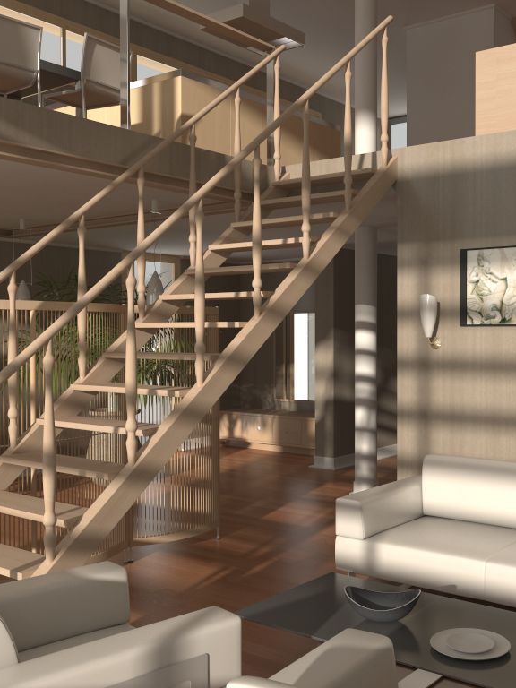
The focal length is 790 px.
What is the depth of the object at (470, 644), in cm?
294.3
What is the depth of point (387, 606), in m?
3.171
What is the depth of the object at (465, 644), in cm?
294.3
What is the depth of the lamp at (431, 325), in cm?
511.1
